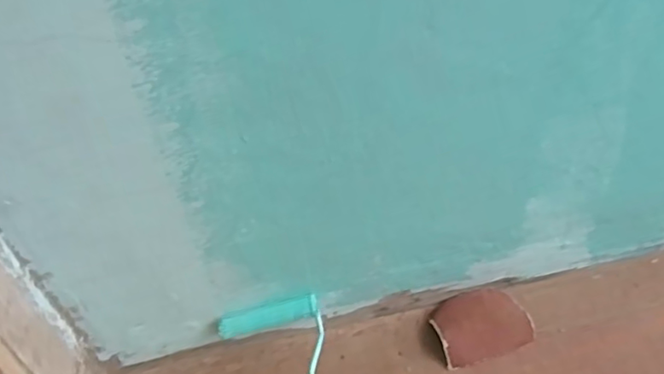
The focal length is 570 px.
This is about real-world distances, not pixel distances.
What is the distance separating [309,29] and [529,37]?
18.9cm

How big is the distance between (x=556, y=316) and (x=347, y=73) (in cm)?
40.2

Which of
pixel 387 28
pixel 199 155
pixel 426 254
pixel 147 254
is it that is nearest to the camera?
pixel 387 28

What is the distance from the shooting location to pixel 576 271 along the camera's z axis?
0.703m

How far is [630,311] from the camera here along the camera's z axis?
0.671 meters

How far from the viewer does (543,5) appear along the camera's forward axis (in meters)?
0.475

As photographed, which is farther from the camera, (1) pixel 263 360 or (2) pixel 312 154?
(1) pixel 263 360

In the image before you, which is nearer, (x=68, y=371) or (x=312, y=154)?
(x=312, y=154)

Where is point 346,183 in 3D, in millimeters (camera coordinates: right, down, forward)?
(14, -4, 567)

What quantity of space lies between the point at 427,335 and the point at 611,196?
10.55 inches

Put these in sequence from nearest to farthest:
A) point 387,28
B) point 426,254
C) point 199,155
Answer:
point 387,28, point 199,155, point 426,254

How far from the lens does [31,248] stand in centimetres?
54.5

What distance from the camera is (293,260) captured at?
2.035ft

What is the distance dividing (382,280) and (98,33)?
15.65 inches

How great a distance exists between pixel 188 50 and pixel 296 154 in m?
0.138

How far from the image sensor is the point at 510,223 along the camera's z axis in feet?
2.100

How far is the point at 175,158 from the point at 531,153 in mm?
347

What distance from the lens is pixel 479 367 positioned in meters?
0.647

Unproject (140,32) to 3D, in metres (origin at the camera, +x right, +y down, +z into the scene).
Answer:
(-0.141, -0.114, 0.435)

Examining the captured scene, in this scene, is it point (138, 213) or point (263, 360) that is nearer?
point (138, 213)

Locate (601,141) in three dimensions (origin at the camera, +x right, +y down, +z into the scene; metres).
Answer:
(0.279, -0.047, 0.586)

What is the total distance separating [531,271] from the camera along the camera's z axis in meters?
0.701

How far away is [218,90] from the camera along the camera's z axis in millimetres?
480
